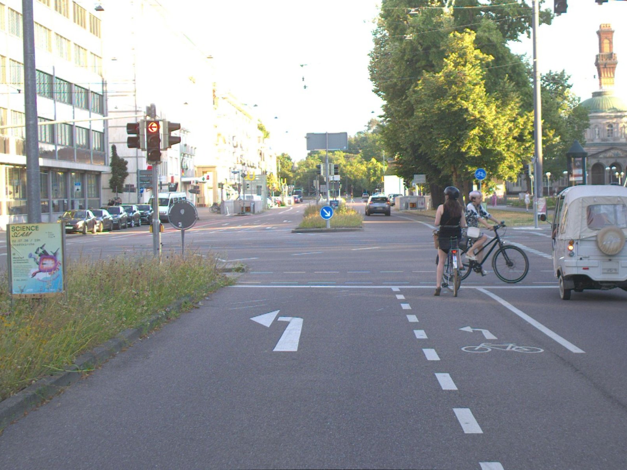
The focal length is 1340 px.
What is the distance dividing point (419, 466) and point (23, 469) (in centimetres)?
226

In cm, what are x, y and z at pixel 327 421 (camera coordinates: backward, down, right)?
(-927, 128, 10)

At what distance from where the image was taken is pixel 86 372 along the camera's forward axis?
10974 mm

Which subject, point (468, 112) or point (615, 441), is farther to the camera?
point (468, 112)

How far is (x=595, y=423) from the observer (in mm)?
9241

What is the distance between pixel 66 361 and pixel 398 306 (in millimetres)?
8750

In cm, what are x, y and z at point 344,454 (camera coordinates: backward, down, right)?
(-807, 131, 19)

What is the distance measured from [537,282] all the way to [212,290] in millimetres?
7719

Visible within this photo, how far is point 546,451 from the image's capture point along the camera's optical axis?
815cm

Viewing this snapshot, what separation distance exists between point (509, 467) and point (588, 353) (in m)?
5.85

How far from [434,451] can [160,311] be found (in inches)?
313

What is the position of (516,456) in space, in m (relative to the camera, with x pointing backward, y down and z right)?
(-8.06, 1.32, 1.22)

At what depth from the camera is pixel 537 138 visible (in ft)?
261

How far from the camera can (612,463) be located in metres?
7.80

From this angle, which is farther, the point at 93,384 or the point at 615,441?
the point at 93,384

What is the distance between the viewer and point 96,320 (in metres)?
13.4

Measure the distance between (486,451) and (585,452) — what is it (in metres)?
0.60

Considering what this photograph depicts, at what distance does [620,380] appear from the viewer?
37.6 feet

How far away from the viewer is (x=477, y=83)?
76799mm

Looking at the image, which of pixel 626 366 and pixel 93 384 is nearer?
pixel 93 384

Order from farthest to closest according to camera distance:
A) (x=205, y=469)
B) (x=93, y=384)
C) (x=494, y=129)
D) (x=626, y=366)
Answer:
(x=494, y=129)
(x=626, y=366)
(x=93, y=384)
(x=205, y=469)

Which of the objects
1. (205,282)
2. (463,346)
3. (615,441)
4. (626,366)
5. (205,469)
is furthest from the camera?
(205,282)

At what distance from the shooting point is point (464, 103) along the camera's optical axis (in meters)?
78.5
